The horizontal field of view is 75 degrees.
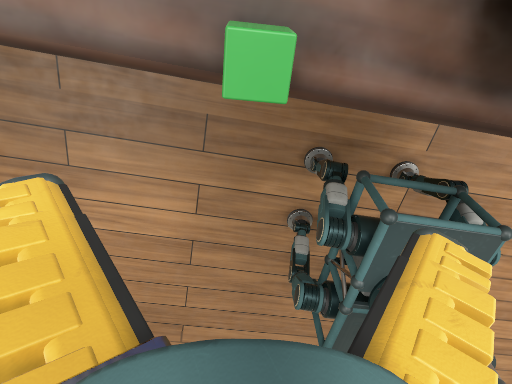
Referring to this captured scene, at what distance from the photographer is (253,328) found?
160.8 centimetres

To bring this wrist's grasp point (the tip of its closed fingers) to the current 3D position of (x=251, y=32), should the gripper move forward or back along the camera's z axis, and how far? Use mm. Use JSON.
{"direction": "forward", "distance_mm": 78}

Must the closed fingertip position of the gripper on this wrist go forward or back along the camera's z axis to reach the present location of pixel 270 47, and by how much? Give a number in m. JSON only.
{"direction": "forward", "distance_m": 0.083}

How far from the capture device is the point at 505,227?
70.7cm

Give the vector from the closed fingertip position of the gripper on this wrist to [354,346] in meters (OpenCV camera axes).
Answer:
(0.025, 0.016, -0.047)

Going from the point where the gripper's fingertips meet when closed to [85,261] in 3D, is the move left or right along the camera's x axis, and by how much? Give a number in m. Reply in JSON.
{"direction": "left", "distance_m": 0.033}

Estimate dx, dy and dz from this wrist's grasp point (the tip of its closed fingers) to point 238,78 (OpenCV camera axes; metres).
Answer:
(-0.007, -0.087, 0.092)

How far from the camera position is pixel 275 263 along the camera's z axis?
139.5 centimetres

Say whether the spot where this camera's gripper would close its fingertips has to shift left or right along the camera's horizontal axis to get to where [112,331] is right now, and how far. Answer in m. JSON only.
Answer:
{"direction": "left", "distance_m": 0.021}

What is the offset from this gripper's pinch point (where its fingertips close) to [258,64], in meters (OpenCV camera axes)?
(0.006, -0.095, 0.088)

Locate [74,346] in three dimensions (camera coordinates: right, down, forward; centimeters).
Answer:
(-3.1, 2.6, 5.6)

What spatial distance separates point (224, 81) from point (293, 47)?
0.047 metres

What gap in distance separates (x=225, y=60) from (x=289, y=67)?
40 millimetres

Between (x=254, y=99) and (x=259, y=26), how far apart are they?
0.045 meters

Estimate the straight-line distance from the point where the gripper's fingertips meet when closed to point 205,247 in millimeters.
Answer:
1256

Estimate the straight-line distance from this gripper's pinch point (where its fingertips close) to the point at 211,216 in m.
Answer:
1.159

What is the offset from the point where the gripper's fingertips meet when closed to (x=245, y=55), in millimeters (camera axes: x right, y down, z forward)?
(-2, -99, 85)

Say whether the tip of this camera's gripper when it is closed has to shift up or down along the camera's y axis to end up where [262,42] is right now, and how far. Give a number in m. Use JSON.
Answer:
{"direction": "up", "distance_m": 0.105}

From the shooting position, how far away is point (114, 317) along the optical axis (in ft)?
0.208

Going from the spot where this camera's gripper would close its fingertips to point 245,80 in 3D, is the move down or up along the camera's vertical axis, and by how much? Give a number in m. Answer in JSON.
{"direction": "up", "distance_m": 0.086}
